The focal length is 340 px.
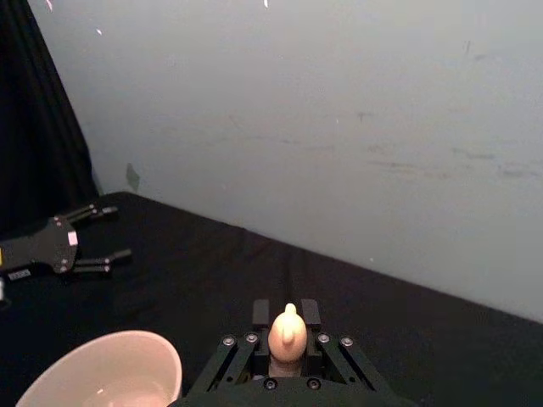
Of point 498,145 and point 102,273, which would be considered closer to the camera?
point 498,145

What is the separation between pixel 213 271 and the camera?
0.51m

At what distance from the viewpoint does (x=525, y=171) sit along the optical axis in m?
0.32

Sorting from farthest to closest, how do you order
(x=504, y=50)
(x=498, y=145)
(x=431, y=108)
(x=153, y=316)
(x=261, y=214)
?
(x=261, y=214)
(x=153, y=316)
(x=431, y=108)
(x=498, y=145)
(x=504, y=50)

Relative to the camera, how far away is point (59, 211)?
0.96 m

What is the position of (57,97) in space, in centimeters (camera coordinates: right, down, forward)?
(-54.8, -27.6, 85.5)

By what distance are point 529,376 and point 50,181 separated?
1.07 metres

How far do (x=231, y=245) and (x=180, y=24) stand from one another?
0.37 meters

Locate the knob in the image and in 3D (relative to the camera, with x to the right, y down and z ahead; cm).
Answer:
(288, 331), at (0.7, 5.0, 13.0)

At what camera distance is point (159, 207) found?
76.1cm

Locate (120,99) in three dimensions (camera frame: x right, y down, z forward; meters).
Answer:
(-0.324, -0.227, 0.721)

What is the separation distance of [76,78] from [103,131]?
0.14 m

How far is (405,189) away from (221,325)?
0.28 m

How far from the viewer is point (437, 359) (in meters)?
0.34

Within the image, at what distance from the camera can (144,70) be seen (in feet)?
2.06

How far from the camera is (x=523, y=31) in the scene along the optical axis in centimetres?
28.1

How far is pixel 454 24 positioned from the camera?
1.011ft
